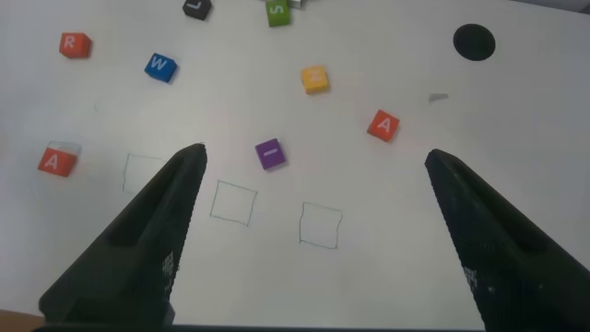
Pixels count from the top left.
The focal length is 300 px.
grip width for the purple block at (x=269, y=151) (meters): 0.030
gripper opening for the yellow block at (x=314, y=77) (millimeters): 33
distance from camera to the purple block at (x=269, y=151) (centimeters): 37.2
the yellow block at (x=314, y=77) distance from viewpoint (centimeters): 39.2
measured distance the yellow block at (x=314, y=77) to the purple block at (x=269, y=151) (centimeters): 11.5
